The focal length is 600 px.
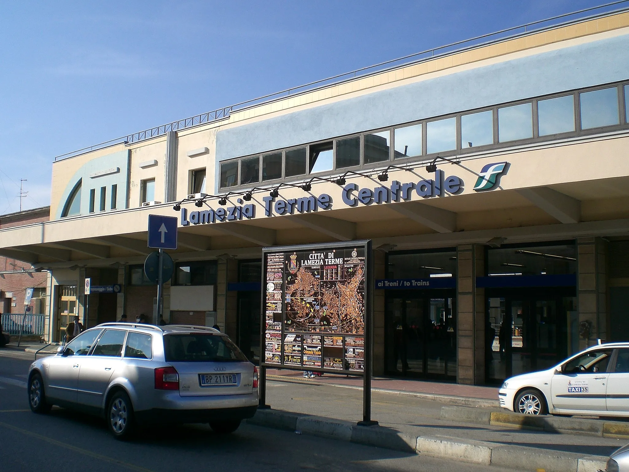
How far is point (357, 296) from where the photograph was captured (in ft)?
29.8

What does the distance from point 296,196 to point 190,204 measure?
462 cm

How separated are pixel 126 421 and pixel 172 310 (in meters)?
17.4

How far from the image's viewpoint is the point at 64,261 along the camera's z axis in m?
30.7

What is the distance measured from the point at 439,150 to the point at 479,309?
4650mm

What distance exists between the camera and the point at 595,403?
1057cm

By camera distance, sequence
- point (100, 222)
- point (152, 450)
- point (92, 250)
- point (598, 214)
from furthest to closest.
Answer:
1. point (92, 250)
2. point (100, 222)
3. point (598, 214)
4. point (152, 450)

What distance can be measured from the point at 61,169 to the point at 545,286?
24.8 meters

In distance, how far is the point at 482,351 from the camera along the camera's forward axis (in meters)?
16.9

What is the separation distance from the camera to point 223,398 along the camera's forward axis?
27.4 feet

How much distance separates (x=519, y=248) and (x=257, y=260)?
33.1 feet

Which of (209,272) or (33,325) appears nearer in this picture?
(209,272)

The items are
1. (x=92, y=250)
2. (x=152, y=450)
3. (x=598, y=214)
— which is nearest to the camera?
(x=152, y=450)

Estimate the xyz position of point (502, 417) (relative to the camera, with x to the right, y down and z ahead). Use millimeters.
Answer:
(3244, 3133, 10414)

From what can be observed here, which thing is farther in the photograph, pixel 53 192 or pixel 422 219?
pixel 53 192

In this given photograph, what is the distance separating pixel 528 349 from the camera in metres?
16.3

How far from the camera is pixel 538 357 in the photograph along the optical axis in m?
16.1

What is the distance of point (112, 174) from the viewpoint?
91.9 feet

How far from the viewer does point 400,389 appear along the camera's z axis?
1586 centimetres

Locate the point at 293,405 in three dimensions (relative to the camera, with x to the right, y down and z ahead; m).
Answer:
(-0.43, 3.55, 12.65)

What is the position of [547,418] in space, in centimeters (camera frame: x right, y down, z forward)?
(383, 300, 991)

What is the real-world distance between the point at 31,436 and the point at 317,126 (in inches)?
539

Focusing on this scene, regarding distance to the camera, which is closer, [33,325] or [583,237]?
[583,237]
